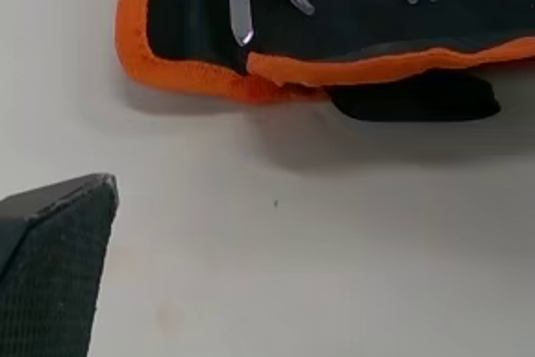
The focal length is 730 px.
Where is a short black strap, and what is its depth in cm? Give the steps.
Position in the image: (413, 97)
Edge pixels: (330, 96), (495, 96)
Size in the image = 495 - 330 = 165 px
Actual size ≈ 4.4 cm
Distance from the camera = focal length * actual size / size in the image = 730 * 4.4 / 165 = 19.5 cm
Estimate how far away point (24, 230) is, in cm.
7.2
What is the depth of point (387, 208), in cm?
17.2
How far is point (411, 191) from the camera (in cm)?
17.5
